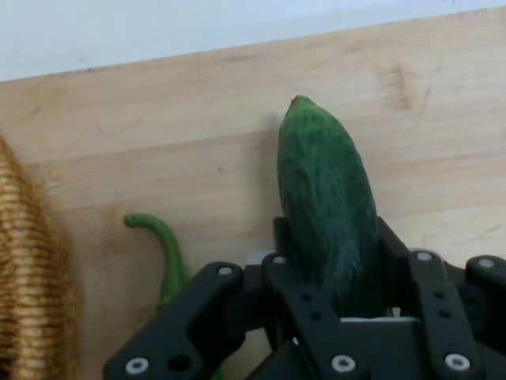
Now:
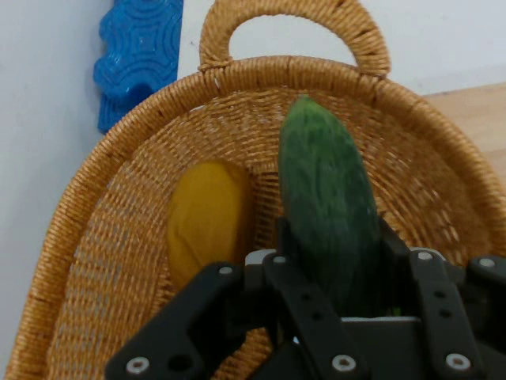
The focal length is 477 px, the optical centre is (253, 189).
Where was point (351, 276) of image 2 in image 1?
moved
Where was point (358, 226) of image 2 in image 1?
moved
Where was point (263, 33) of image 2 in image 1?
out of view
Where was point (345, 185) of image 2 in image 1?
moved
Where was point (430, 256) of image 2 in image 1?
on the gripper
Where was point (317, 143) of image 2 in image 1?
moved
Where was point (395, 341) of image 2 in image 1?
on the gripper
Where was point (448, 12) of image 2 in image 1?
out of view
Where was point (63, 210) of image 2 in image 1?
out of view
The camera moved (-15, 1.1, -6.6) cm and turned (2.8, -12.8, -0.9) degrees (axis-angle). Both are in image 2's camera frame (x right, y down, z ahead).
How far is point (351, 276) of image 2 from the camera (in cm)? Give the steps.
Same point in image 1: it moved, so can't triangulate
Depth by eye ≈ 15.5 cm
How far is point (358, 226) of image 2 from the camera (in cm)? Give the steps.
Same point in image 1: it moved, so can't triangulate
Depth by eye ≈ 16.0 cm
